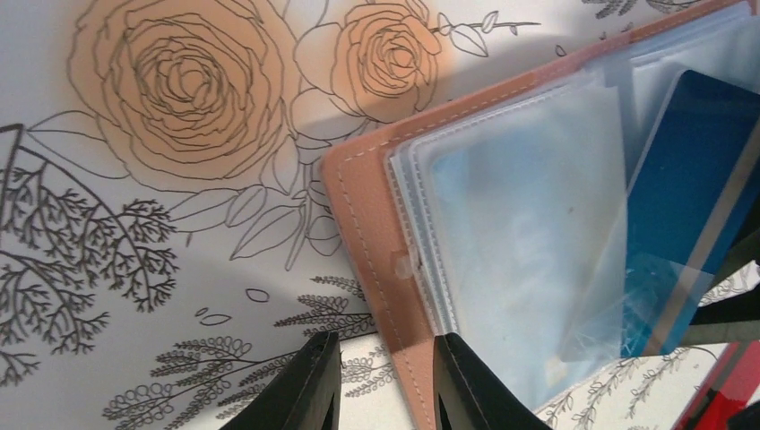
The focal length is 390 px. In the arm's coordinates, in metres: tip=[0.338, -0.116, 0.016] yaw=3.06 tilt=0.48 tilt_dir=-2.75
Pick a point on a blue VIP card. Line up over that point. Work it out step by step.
Blue VIP card: pixel (695, 183)
Where the gripper would land: (378, 340)
Error right in the picture ~ 0.102 m
Error up in the picture ~ 0.035 m
Picture right, in the arm's axes = (cos(yaw), sin(yaw)) = (cos(3.06), sin(3.06)) = (-0.997, 0.082)
Picture up, in the arm's axes = (-sin(yaw), cos(yaw)) = (-0.082, -0.997)
Move = error right * picture right + error up * picture up = 0.102 * (-0.997, 0.082) + 0.035 * (-0.082, -0.997) = (-0.105, -0.027) m
New position = tip + move = (0.338, -0.116) + (-0.105, -0.027) = (0.233, -0.143) m
Length of the move = sqrt((-0.105)**2 + (-0.027)**2) = 0.108 m
Lined up before the move (within 0.02 m)? 0.108 >= 0.02, so no
